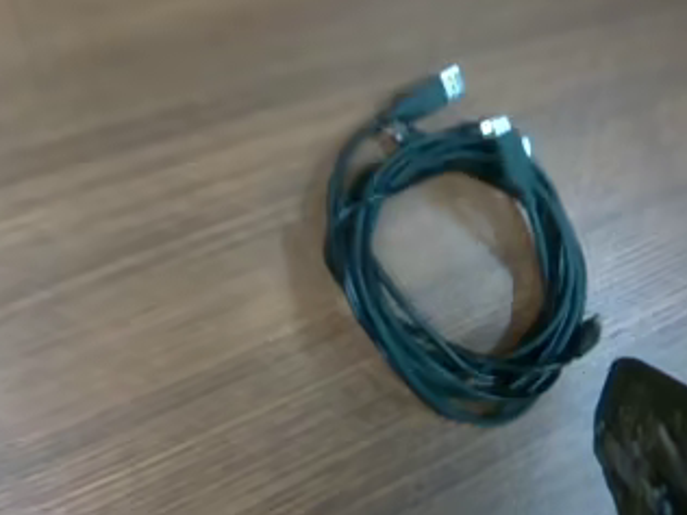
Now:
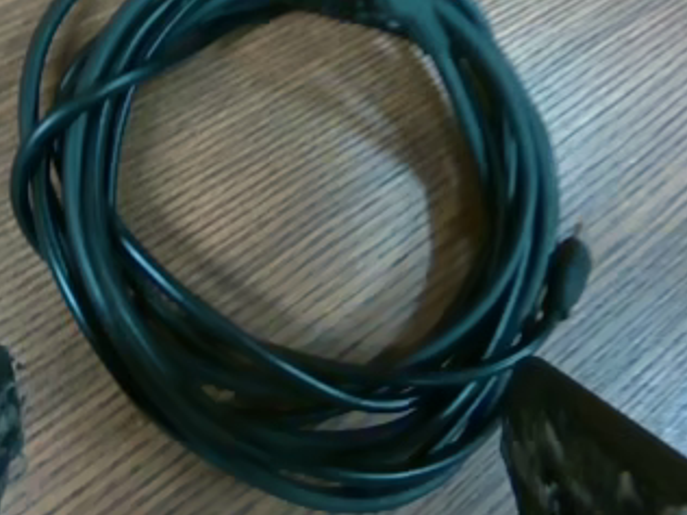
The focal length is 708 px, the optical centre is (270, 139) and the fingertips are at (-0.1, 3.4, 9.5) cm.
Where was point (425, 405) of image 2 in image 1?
[505, 381]
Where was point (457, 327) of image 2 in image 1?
[526, 346]
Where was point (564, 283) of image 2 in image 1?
[584, 339]
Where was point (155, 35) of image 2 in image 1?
[397, 175]
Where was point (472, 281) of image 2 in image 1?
[536, 326]
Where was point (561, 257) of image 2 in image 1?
[583, 327]
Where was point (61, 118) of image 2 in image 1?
[354, 209]
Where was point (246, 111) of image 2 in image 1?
[423, 219]
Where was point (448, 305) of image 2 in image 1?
[523, 335]
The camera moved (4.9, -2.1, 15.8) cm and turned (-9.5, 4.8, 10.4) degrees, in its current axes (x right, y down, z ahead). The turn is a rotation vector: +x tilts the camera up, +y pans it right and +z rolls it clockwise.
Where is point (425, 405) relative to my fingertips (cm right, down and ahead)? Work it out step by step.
Same point in image 1: (505, 381)
Lens distortion: small
With the camera's turn undone = (505, 381) rotated by (9.5, -4.8, -10.4) degrees = (461, 214)
Disparity in y = 214 - 405 = -191 px
Pixels from centre = 214 - 139 = 75 px
Depth = (focal length * move down - pixels from centre * move ahead) / disparity = (708 * (-2.1) - 75 * 15.8) / (-191) = (-1486.8 - 1185) / (-191) = -2671.8 / (-191) = 14.0 cm
Right of the camera = (x - centre x) * depth / focal length = (425 - 270) * 14.0 / 708 = 3.1 cm
Down from the camera = (y - centre y) * depth / focal length = (405 - 139) * 14.0 / 708 = 5.3 cm
Offset = (right, down, depth) - fingertips = (3.1, 5.3, 14.0) - (-0.1, 3.4, 9.5) = (3.2, 1.9, 4.5) cm
Is that point where the fingertips would close? no
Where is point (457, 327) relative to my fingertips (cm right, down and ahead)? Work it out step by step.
Same point in image 1: (526, 346)
Lens distortion: small
With the camera's turn undone = (526, 346) rotated by (9.5, -4.8, -10.4) degrees = (476, 179)
Disparity in y = 179 - 327 = -148 px
Pixels from centre = 179 - 139 = 40 px
Depth = (focal length * move down - pixels from centre * move ahead) / disparity = (708 * (-2.1) - 40 * 15.8) / (-148) = (-1486.8 - 632) / (-148) = -2118.8 / (-148) = 14.3 cm
Right of the camera = (x - centre x) * depth / focal length = (457 - 270) * 14.3 / 708 = 3.8 cm
Down from the camera = (y - centre y) * depth / focal length = (327 - 139) * 14.3 / 708 = 3.8 cm
Offset = (right, down, depth) - fingertips = (3.8, 3.8, 14.3) - (-0.1, 3.4, 9.5) = (3.9, 0.4, 4.8) cm
Is that point where the fingertips would close? no
